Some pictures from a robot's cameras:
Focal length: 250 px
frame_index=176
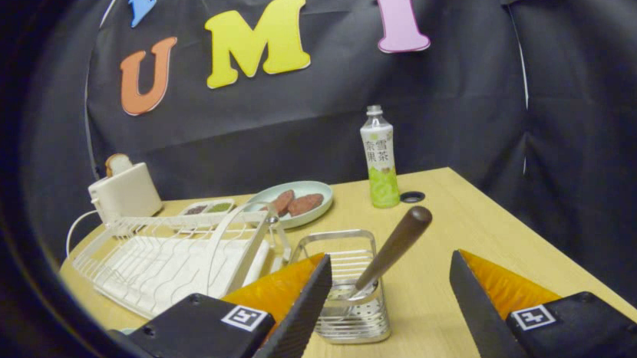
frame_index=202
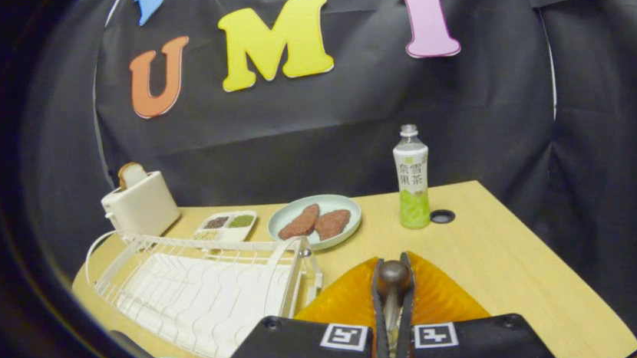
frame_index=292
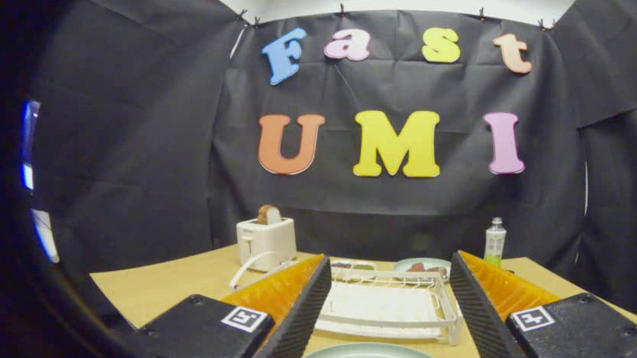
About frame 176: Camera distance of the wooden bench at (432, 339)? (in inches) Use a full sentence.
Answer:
The depth of the wooden bench at (432, 339) is 6.4in.
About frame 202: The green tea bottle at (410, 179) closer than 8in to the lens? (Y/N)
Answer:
N
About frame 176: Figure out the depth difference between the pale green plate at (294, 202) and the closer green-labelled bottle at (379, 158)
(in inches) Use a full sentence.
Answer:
The front-to-back separation from the green-labelled bottle at (379, 158) back to the pale green plate at (294, 202) is 4.5in.
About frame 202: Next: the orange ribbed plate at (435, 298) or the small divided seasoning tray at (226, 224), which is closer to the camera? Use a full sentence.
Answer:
Of the orange ribbed plate at (435, 298) and the small divided seasoning tray at (226, 224), the lower depth value goes to the orange ribbed plate.
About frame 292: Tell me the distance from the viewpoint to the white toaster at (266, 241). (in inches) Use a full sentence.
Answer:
The camera is separated from the white toaster at (266, 241) by 27.3in.
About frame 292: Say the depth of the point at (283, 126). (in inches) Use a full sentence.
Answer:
Seen from the camera, the point at (283, 126) lies at a depth of 43.7in.
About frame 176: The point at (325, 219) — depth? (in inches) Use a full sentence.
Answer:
As far as I can tell, the point at (325, 219) is 18.1in from the camera.
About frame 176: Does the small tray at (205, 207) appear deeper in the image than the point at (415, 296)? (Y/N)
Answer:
Y
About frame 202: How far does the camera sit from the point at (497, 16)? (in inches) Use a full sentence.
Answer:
Measured from the camera, the point at (497, 16) is 17.5in away.
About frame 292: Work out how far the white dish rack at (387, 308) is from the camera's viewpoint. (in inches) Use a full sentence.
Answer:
Along the camera's viewing axis, the white dish rack at (387, 308) is 17.8in out.
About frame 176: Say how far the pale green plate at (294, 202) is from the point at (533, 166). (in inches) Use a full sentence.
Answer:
The segment joining the pale green plate at (294, 202) and the point at (533, 166) has a length of 30.7in.
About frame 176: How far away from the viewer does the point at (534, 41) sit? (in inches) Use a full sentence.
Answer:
The distance from the camera to the point at (534, 41) is 16.6in.
